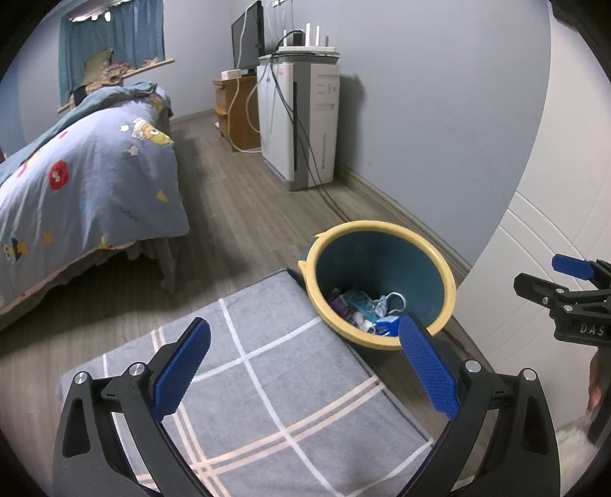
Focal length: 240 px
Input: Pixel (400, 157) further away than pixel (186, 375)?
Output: yes
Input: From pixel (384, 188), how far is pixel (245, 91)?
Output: 101.2 centimetres
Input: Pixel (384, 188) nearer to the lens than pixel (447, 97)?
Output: no
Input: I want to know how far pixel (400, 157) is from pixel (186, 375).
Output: 86.9 centimetres
